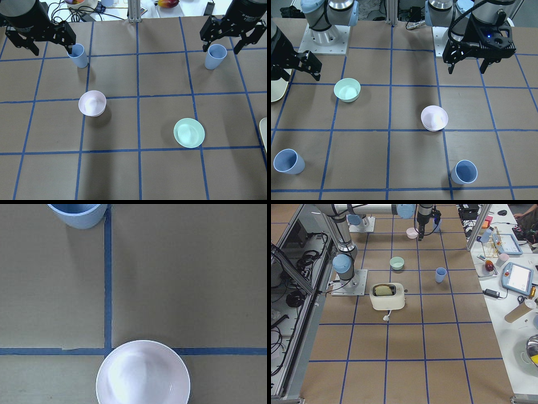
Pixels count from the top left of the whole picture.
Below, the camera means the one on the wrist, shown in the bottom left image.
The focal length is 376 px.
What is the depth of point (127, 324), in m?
0.518
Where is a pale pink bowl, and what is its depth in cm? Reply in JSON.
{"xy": [143, 385], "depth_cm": 51.9}
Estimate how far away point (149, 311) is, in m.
0.515
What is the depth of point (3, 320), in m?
0.521
